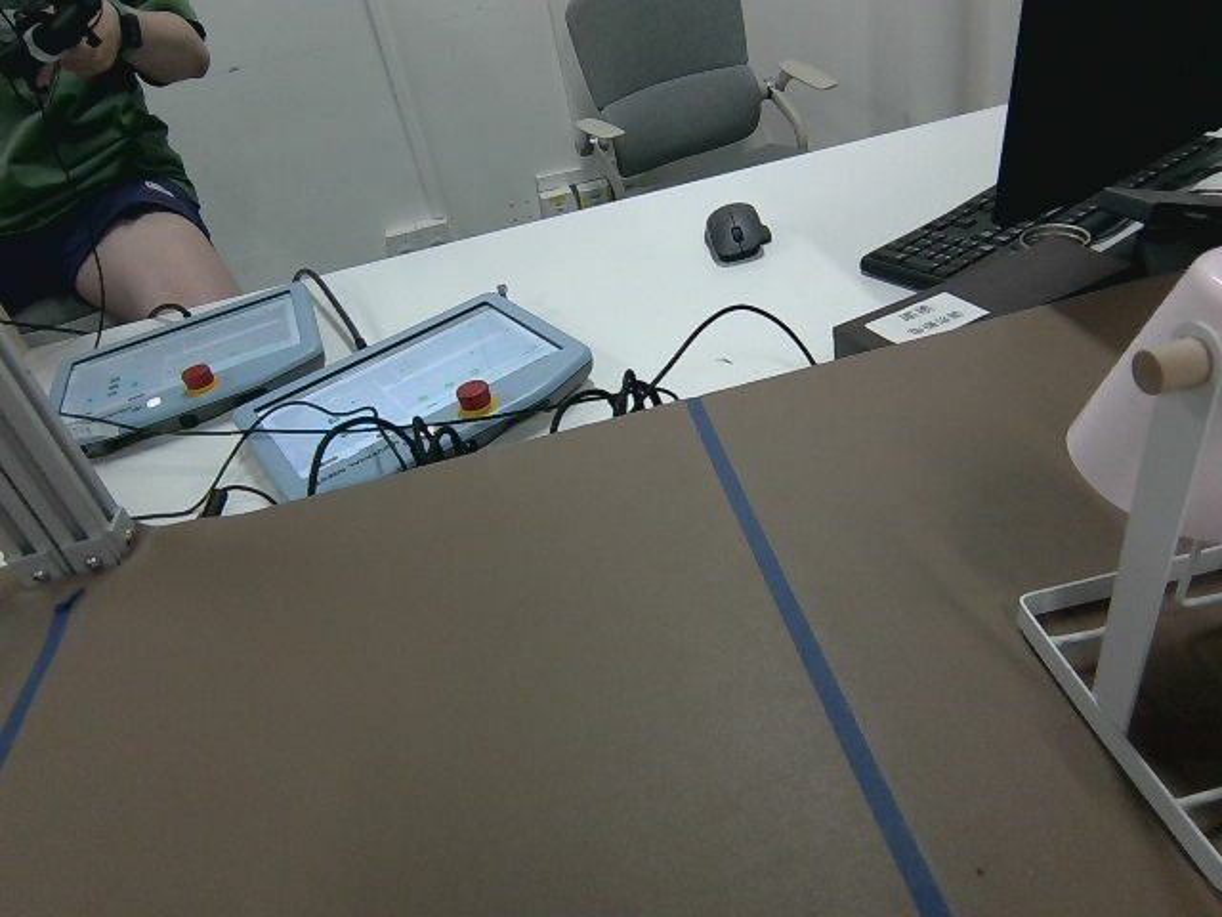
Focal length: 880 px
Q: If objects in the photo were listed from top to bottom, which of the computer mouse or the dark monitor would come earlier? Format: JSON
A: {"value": "the dark monitor"}
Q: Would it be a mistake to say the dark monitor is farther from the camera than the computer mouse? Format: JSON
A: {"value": "yes"}
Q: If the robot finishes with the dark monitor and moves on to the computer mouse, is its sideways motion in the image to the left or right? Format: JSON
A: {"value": "left"}
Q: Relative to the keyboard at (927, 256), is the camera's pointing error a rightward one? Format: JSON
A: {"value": "no"}
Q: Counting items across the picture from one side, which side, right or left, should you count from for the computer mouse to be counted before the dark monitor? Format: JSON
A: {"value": "left"}
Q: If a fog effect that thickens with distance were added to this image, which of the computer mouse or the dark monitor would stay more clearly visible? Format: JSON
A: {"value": "the dark monitor"}
